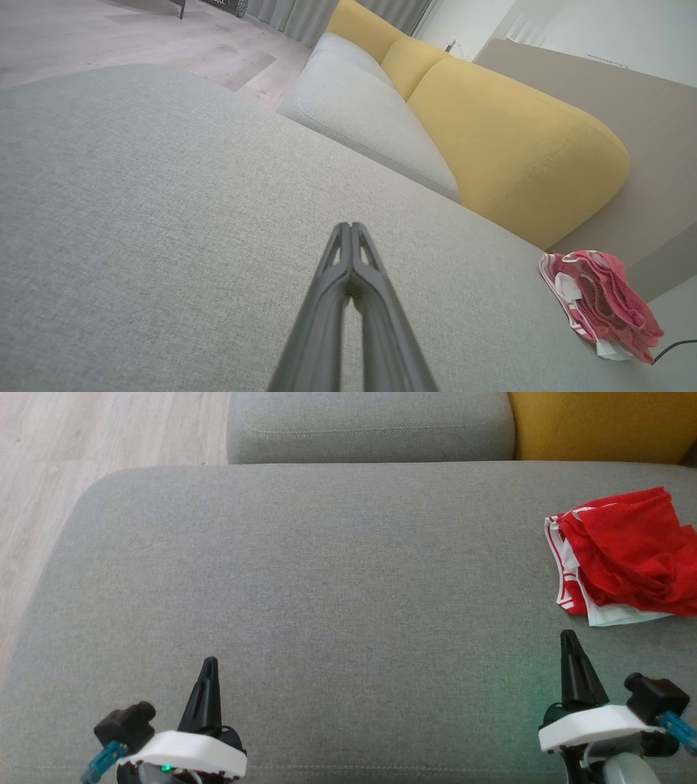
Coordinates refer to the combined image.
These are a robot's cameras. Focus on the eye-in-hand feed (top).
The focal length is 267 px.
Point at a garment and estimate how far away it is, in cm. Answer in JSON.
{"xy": [601, 305], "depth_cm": 38.9}
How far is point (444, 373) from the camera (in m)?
0.223
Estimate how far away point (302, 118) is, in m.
0.624
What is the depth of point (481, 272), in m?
0.357
